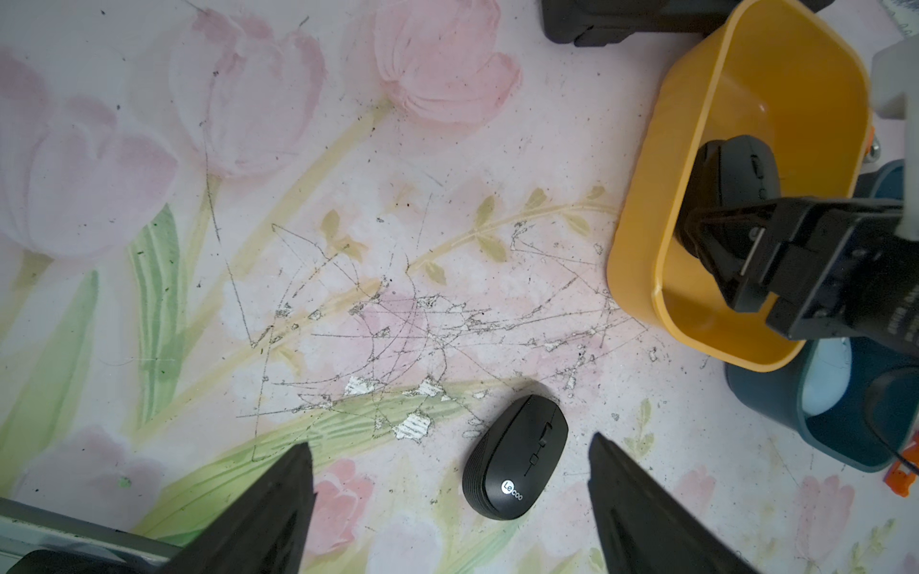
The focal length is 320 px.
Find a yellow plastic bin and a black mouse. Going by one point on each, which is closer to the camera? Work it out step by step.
Yellow plastic bin: at (770, 80), depth ≈ 28.3 cm
Black mouse: at (515, 455), depth ≈ 23.9 cm
Compare the depths: 23.9 < 28.3
Closer to the camera: black mouse
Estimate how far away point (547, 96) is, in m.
0.259
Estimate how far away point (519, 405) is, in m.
0.252
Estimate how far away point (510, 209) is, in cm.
25.6
